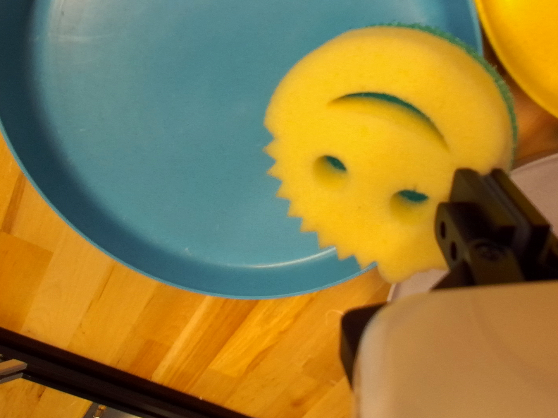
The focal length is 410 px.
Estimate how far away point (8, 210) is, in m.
0.266
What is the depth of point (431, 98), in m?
0.139
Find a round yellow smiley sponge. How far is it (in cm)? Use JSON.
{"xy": [374, 144], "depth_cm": 15.5}
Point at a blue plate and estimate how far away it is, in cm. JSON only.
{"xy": [134, 150], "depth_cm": 24.5}
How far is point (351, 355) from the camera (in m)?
0.091
